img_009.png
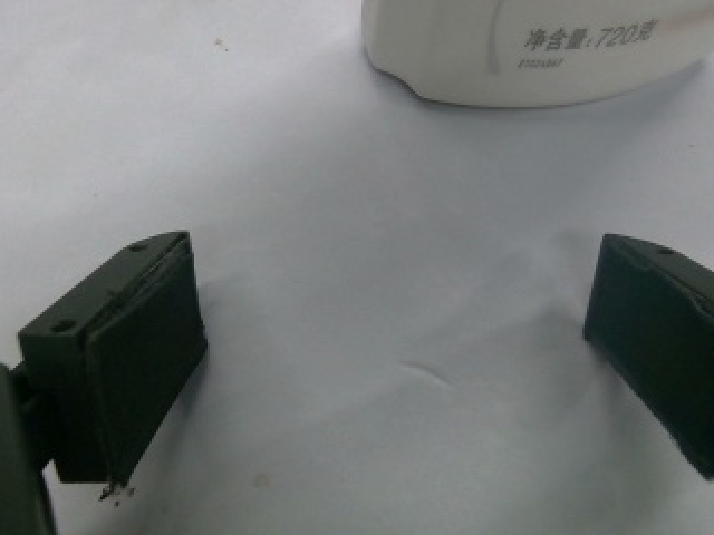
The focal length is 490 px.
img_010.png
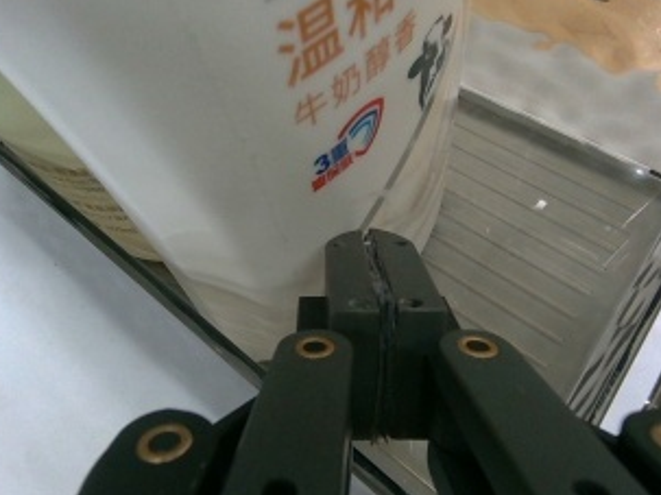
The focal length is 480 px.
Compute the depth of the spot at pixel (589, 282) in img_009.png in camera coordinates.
108 millimetres.
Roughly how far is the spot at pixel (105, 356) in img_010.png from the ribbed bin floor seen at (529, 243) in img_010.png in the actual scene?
158 millimetres.
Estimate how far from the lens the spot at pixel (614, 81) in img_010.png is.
163 millimetres.
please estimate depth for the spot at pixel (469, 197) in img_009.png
117 millimetres.
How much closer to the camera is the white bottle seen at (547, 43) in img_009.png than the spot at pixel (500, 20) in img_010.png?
67 millimetres.
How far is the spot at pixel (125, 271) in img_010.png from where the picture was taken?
182 millimetres.
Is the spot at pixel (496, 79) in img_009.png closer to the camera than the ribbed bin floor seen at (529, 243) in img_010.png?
Yes.
